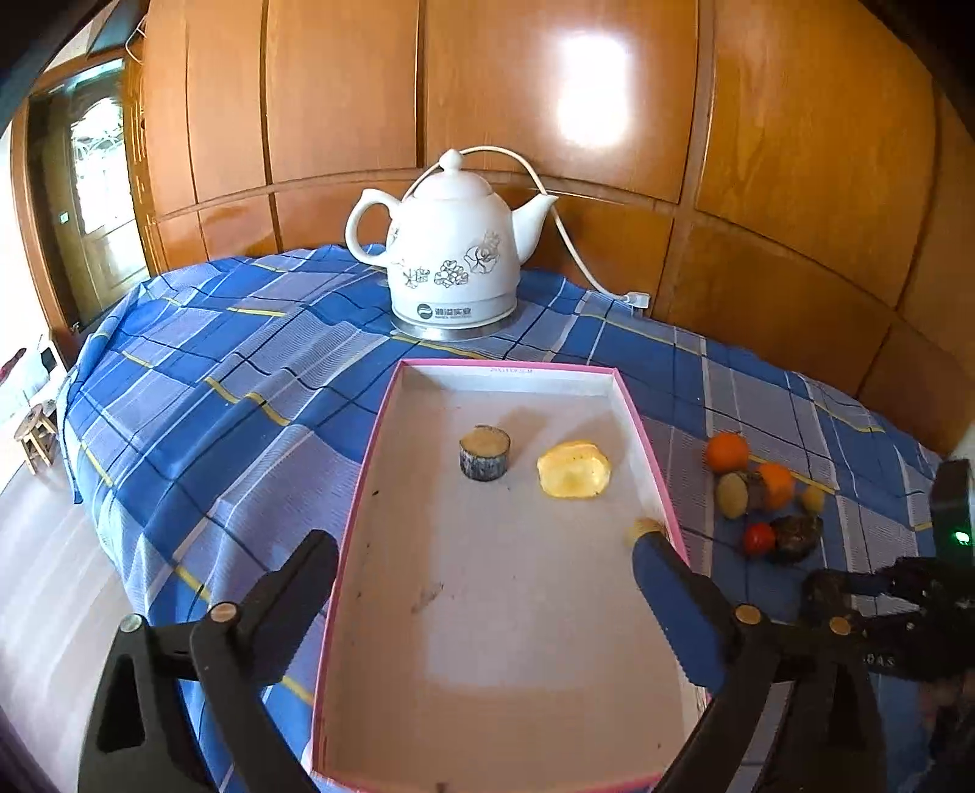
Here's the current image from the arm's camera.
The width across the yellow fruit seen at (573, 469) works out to 1.9 inches.
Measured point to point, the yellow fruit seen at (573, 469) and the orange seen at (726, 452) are 5.4 inches apart.
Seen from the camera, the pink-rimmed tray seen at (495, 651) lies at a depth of 6.8 inches.
